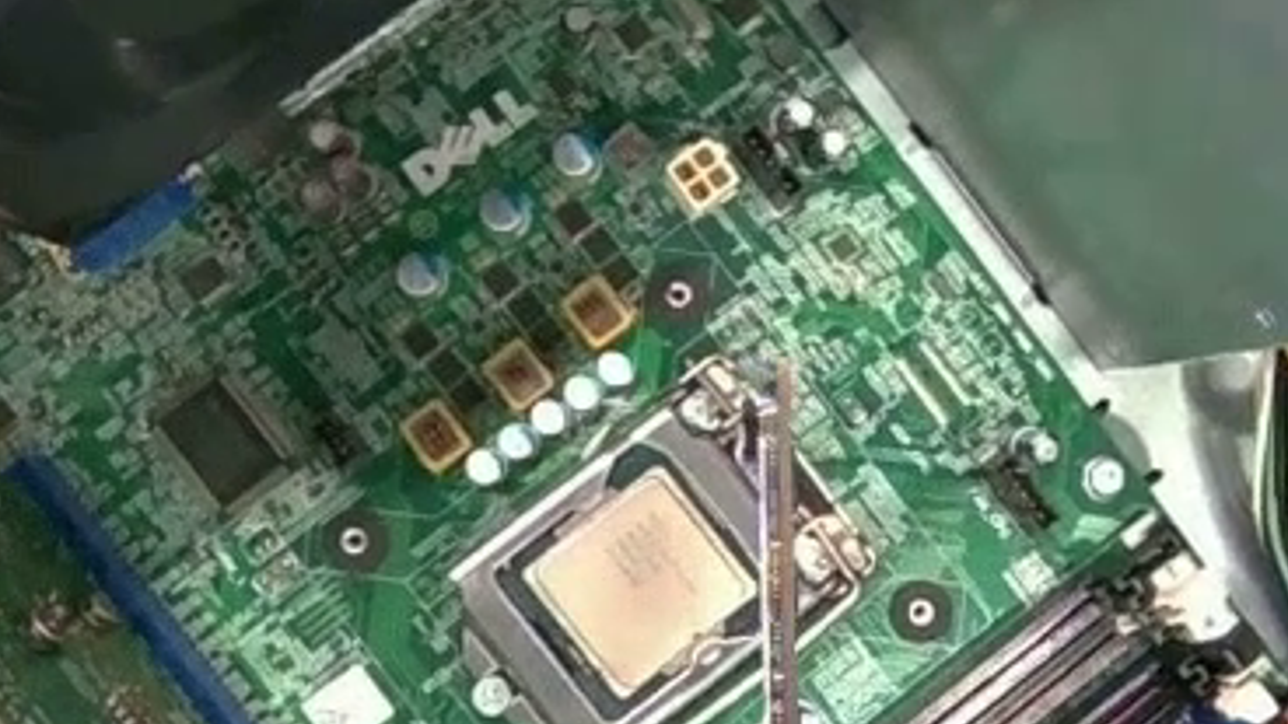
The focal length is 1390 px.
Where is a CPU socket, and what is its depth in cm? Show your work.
Position in the image: (617, 596)
Opposite edges: (562, 483), (716, 691)
Span in the image = √((716 − 562)² + (691 − 483)²) = 259 px
Actual span ≈ 4.7 cm
Distance = focal length × actual span / span in the image = 1390 × 4.7 / 259 = 25.2 cm
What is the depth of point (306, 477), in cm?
25.4
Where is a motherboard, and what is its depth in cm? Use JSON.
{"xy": [260, 571], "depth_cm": 25.4}
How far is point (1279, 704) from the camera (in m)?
0.261
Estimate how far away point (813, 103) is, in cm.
25.7
